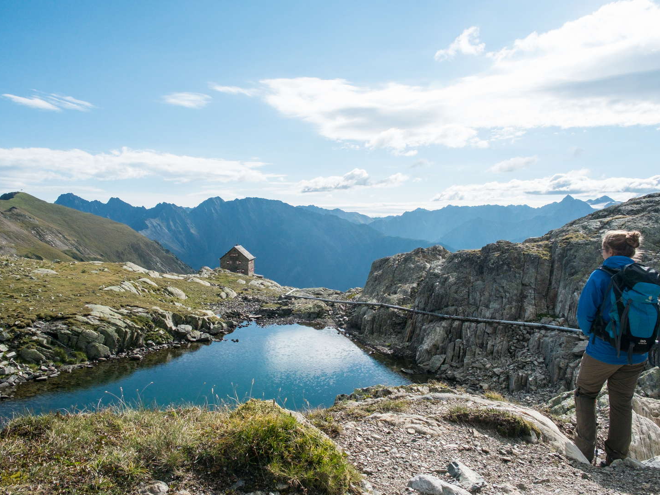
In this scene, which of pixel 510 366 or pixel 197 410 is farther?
pixel 510 366

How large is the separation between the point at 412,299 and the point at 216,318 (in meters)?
23.6

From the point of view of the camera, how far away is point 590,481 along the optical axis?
21.5 feet

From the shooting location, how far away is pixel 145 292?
44863 millimetres

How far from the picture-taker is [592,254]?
87.0 feet

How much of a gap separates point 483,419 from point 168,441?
7259 millimetres

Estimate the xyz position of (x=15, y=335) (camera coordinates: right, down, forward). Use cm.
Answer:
(-2366, 662, 2589)

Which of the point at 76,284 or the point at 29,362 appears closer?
the point at 29,362

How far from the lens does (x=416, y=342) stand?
34485 mm

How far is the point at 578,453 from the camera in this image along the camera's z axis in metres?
7.65

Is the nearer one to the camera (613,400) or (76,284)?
(613,400)

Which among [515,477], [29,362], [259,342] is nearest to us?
[515,477]

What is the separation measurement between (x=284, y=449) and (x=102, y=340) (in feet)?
101

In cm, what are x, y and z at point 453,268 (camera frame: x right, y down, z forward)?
(1231, 217, 3553)

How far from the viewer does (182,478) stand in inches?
204

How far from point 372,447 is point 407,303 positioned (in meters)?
35.2

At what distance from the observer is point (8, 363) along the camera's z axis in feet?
78.9

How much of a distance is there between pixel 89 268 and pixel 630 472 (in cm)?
5927

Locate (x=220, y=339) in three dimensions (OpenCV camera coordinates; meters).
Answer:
(-12.06, 10.11, 38.30)

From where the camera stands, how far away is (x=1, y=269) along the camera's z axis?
38855mm

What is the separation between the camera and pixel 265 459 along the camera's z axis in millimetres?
5458

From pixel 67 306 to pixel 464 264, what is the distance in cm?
3715

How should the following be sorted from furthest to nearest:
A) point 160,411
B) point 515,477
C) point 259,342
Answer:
point 259,342, point 160,411, point 515,477
